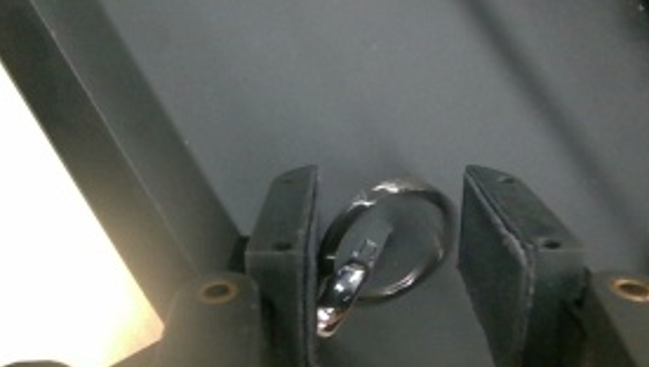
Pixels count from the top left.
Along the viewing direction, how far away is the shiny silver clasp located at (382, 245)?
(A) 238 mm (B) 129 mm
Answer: (B) 129 mm
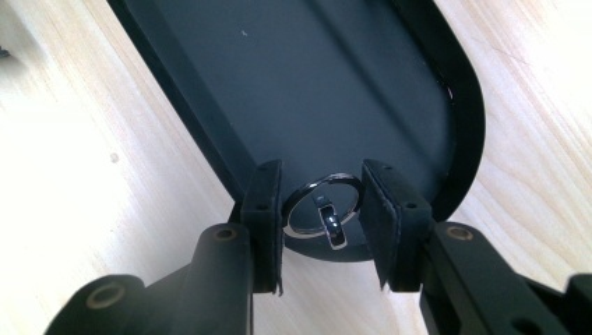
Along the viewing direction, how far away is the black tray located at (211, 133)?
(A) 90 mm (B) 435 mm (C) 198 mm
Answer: (C) 198 mm
